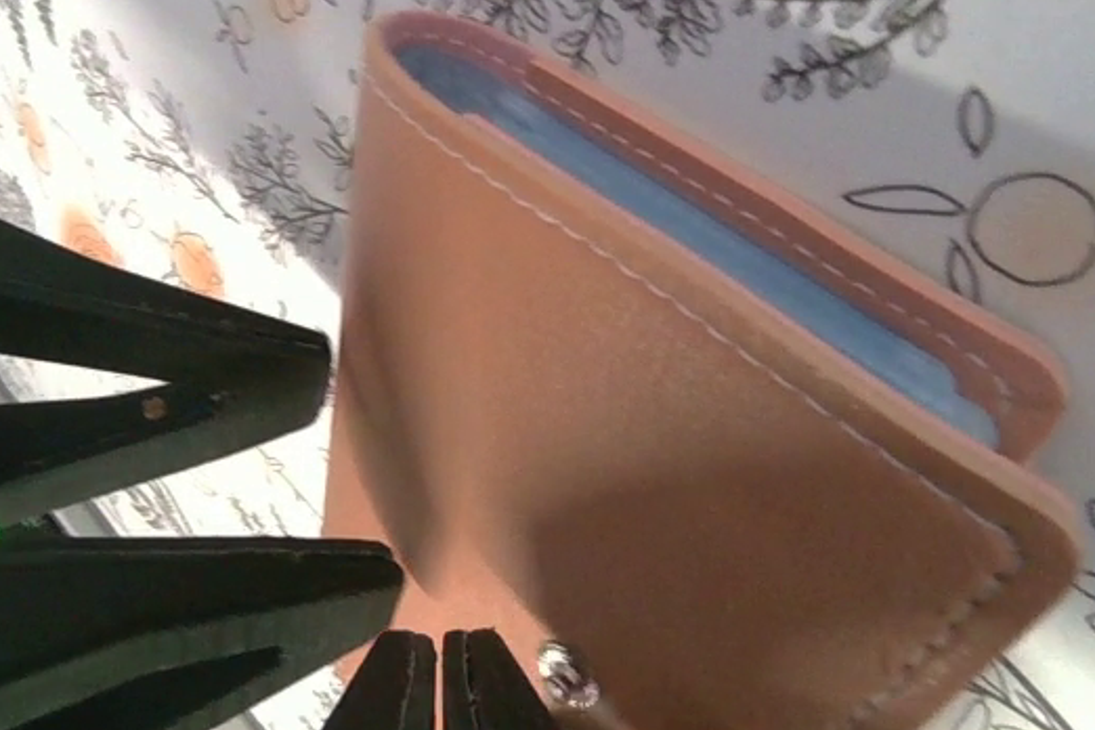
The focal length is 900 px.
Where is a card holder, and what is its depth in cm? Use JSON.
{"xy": [693, 428], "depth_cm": 7.4}
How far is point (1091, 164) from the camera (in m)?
0.06
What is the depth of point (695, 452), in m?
0.07
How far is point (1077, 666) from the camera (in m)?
0.08
